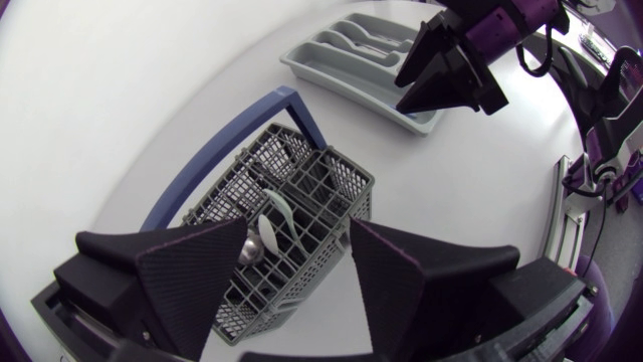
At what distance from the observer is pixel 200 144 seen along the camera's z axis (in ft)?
1.580

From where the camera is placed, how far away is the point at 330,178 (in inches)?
8.93

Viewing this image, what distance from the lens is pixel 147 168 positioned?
500 mm

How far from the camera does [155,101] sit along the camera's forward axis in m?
0.526

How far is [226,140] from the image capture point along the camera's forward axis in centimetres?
14.2

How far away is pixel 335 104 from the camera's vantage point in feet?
1.429

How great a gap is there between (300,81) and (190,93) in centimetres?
36.3

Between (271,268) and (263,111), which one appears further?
(271,268)

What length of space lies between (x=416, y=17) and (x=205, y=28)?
2.149ft

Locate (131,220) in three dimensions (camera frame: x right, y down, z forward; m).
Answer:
(-0.451, 0.141, 0.423)

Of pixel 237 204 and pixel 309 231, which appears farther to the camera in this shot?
pixel 237 204

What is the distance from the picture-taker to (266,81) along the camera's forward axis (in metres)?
0.535

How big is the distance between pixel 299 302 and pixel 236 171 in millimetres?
181

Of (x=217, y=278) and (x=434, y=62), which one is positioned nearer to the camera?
(x=217, y=278)

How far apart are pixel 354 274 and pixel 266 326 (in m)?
0.133

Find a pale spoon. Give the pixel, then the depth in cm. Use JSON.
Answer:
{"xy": [268, 231], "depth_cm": 17.4}

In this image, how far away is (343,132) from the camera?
396mm

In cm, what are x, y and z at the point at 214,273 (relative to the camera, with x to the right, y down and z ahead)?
(-3.7, 4.1, 7.3)
